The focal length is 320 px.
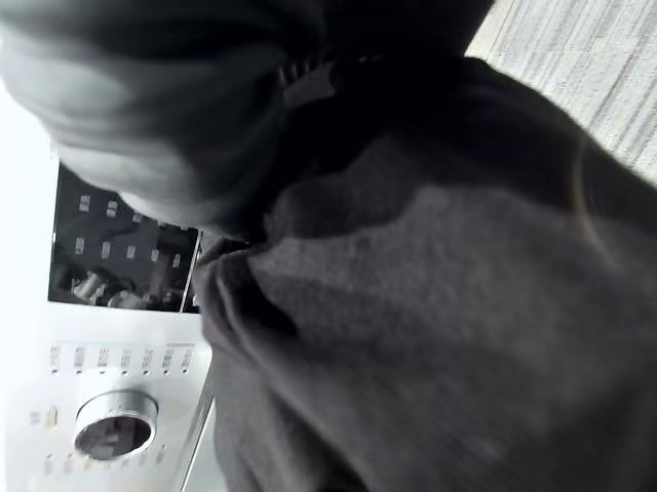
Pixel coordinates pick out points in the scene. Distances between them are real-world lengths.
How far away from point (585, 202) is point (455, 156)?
3.0 cm

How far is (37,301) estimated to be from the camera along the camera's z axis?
0.667ft

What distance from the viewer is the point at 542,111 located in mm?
83

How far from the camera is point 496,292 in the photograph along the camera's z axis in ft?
0.239

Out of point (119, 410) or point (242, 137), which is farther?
point (119, 410)

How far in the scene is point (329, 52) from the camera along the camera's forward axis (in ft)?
0.222

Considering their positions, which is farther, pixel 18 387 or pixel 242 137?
pixel 18 387

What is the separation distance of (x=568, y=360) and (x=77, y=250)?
23.5 cm

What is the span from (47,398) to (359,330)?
269 millimetres

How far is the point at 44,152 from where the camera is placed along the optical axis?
16.9 centimetres

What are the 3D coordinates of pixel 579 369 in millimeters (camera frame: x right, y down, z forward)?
(50, 20, 60)

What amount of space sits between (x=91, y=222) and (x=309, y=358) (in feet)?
0.629

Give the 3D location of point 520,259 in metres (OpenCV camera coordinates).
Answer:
(0.046, 0.000, 0.072)

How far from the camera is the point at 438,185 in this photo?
0.077 metres

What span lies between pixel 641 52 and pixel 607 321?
81.9 centimetres

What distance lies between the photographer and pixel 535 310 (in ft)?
0.229

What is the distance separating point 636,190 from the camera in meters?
0.071

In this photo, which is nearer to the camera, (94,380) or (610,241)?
(610,241)

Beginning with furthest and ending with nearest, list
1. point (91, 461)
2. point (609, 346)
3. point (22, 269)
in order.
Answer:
point (91, 461), point (22, 269), point (609, 346)

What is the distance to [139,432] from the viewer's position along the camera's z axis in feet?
0.814

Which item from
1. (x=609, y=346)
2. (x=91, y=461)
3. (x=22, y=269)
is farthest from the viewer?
(x=91, y=461)

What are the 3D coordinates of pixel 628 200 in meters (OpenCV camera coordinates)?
(0.068, -0.013, 0.069)

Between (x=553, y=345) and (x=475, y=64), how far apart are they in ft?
0.221
